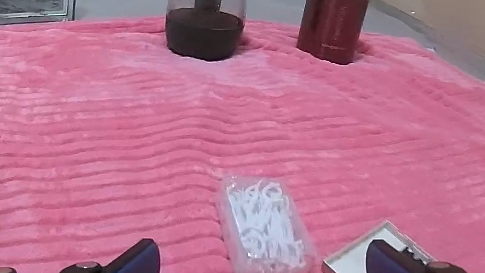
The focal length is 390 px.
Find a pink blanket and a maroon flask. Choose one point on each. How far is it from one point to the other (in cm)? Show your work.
Pink blanket: at (326, 133), depth ~ 44.5 cm
Maroon flask: at (337, 10), depth ~ 63.8 cm
Difference in the image plane ~ 22.9 cm
Depth difference = 63.8 - 44.5 = 19.3 cm
Straight-line distance = sqrt(difference in the image plane**2 + depth difference**2) = sqrt(22.9**2 + 19.3**2) = 29.9 cm
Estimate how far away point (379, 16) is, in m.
1.120
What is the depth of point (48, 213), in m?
0.267
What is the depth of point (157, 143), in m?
0.363
